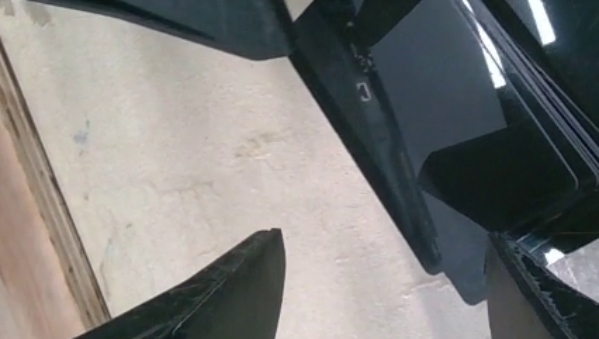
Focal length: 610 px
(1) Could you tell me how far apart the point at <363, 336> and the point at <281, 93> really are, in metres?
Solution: about 0.089 m
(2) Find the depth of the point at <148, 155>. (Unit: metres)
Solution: about 0.268 m
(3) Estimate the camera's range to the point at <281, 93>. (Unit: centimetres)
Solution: about 21.1 cm
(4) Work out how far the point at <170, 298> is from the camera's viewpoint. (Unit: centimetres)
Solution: about 10.7 cm
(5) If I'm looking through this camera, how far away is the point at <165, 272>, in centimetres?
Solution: about 27.9 cm
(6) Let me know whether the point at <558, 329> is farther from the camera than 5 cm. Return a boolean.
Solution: true
